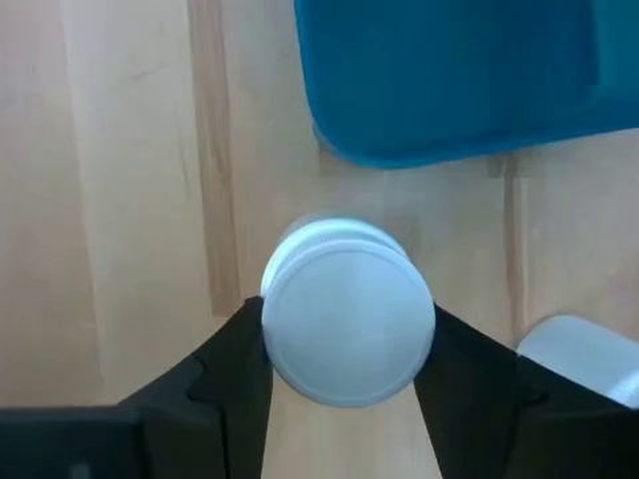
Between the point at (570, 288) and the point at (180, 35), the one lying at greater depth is the point at (570, 288).
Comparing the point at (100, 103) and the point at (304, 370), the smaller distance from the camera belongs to the point at (304, 370).
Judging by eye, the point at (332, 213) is 16.4cm from the camera.
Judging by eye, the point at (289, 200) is 16.2cm from the camera.
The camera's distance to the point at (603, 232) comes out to 17.5cm.
